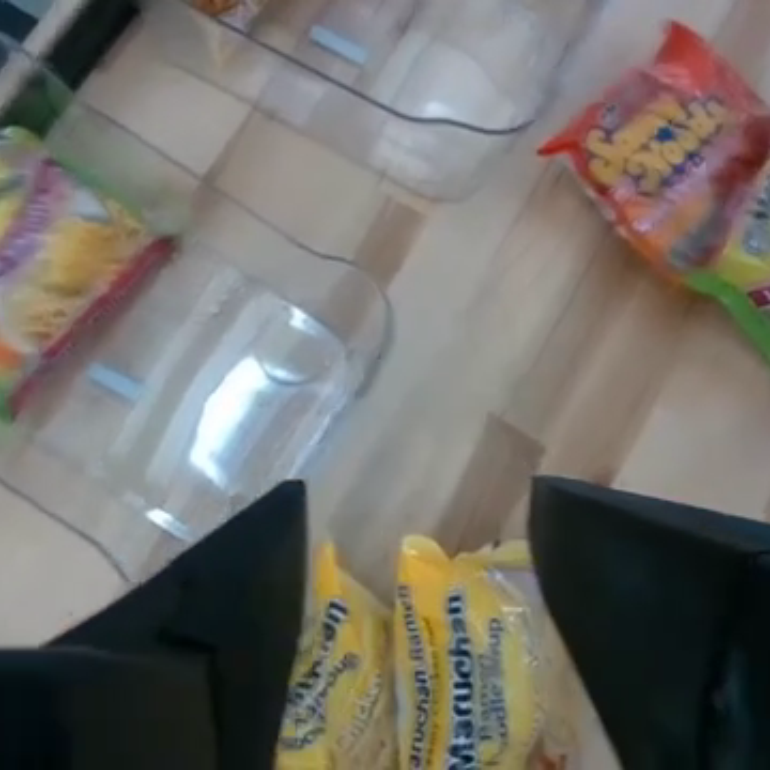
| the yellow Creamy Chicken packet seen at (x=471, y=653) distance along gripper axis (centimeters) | 17 |
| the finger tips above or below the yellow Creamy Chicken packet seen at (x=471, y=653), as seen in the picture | above |
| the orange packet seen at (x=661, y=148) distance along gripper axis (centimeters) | 33 |
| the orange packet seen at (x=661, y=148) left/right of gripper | right |
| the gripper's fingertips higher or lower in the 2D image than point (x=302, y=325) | lower |
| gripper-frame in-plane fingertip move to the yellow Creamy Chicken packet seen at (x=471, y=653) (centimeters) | 4 to the right, then 17 down |
